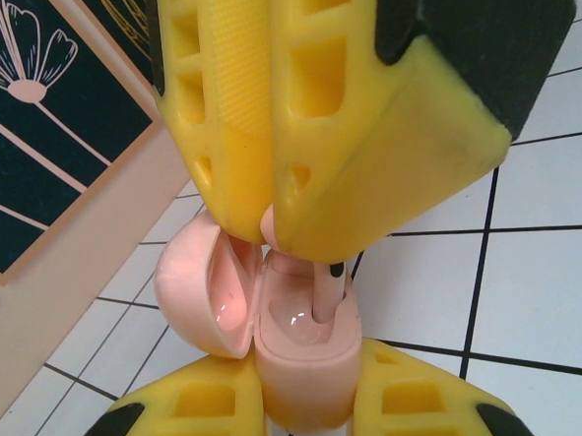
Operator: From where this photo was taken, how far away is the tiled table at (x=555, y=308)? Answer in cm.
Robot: 22 cm.
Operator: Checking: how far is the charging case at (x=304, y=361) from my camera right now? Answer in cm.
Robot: 6 cm.
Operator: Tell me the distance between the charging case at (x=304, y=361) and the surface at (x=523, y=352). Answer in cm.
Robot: 21 cm.
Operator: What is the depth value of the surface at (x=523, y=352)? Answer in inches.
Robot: 9 in.
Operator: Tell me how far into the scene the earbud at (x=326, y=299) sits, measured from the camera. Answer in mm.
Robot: 74 mm.
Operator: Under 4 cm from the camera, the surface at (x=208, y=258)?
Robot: No.
